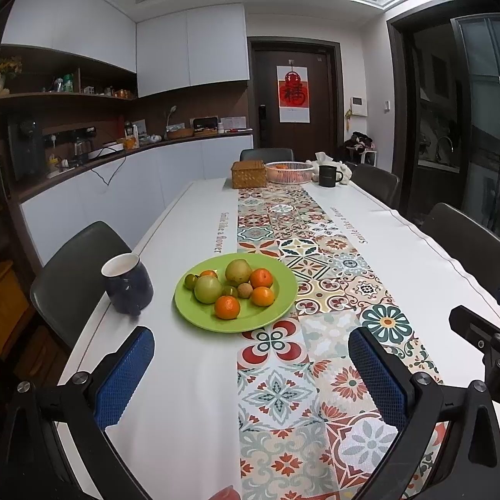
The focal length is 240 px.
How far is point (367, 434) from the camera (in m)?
0.193
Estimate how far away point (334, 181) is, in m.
1.029
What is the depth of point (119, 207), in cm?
128.8
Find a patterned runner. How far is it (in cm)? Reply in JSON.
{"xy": [314, 436], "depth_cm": 20.5}
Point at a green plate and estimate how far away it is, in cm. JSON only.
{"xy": [252, 316], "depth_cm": 36.5}
